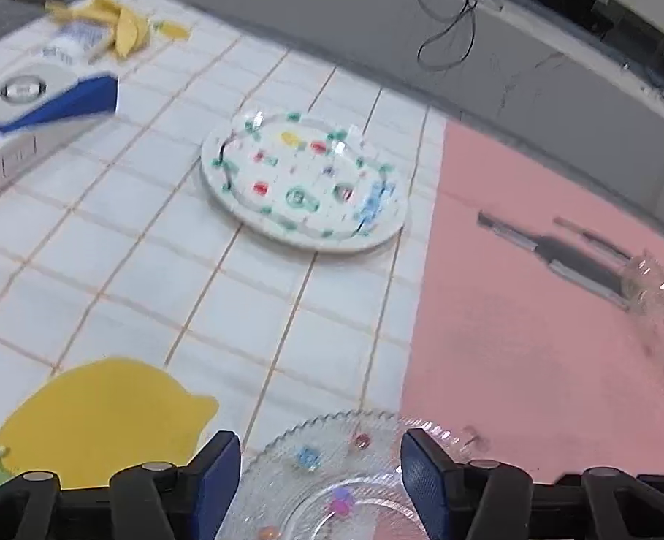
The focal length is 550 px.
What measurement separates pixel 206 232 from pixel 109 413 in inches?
5.01

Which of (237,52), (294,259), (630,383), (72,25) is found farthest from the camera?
(237,52)

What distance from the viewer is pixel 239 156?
36.3 cm

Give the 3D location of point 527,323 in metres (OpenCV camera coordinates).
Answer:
(0.134, 0.035, 0.356)

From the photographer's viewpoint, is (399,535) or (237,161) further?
(237,161)

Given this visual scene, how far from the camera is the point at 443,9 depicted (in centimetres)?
126.6

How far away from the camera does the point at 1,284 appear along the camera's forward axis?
0.247 metres

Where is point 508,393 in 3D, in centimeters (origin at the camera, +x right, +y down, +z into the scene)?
(10.6, 7.3, 31.0)

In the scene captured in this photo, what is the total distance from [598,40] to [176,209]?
1.612m

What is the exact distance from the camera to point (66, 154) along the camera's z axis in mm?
322

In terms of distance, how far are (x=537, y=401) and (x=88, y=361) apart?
25.7cm

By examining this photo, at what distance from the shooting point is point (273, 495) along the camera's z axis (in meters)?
0.226

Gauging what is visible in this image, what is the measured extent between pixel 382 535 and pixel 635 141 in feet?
4.922

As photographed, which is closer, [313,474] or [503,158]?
[313,474]

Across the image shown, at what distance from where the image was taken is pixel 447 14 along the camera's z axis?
1.274 metres

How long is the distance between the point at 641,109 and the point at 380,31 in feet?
2.458

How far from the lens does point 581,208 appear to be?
1.620 ft

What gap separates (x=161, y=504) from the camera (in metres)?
0.082

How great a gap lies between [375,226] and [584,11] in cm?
150.8

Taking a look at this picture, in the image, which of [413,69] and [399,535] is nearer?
[399,535]

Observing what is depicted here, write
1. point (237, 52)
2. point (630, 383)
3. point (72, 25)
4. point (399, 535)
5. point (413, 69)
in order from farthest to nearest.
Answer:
point (413, 69) > point (237, 52) > point (72, 25) > point (630, 383) > point (399, 535)

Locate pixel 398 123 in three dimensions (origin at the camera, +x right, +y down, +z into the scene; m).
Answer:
(0.059, -0.132, 0.474)

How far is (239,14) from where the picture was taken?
1395mm
